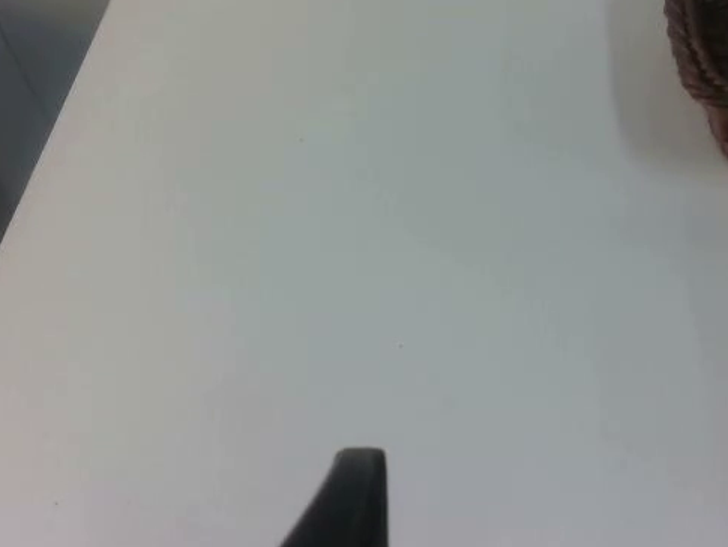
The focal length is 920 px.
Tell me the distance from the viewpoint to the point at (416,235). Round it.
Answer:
52 centimeters
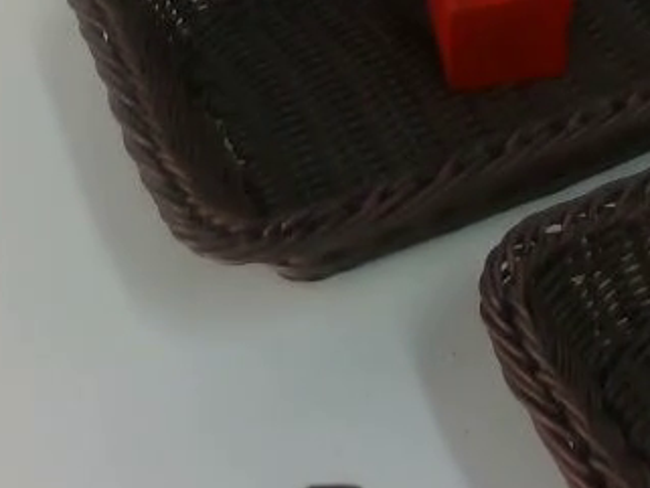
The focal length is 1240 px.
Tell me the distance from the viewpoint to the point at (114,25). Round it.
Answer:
48 centimeters
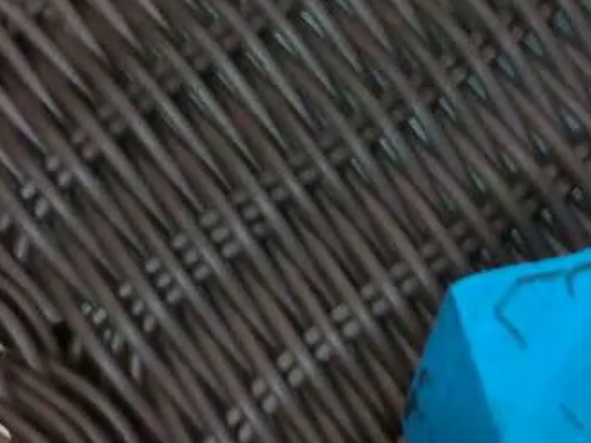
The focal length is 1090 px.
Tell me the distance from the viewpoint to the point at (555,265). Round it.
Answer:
11 centimeters
